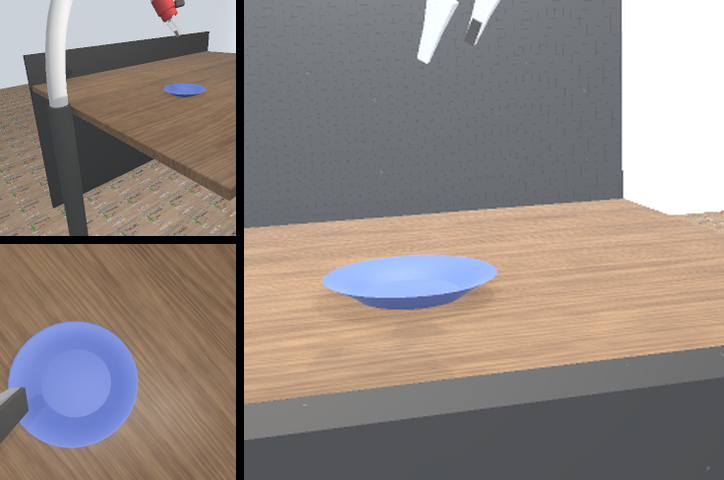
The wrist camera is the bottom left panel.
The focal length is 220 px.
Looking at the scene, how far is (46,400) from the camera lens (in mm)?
325

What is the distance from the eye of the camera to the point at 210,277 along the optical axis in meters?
0.399

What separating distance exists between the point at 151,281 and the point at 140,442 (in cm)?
26.6

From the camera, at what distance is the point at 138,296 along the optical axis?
377 mm

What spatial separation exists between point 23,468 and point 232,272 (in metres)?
0.474

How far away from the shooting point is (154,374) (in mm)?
353

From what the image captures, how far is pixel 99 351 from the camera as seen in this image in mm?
344

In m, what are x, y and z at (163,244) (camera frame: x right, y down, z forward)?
(0.083, -0.215, 0.402)

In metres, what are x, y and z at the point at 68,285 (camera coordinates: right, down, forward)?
(-0.080, -0.124, 0.367)

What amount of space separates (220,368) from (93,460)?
0.249 m

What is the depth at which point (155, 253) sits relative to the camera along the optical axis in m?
0.397

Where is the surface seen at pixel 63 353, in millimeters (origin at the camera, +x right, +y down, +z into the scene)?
(-82, -12, 341)

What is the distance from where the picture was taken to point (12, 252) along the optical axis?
36.8cm

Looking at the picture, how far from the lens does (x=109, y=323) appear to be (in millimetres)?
362

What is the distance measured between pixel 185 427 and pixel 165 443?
0.041 meters

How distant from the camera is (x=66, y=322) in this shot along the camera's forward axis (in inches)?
13.07
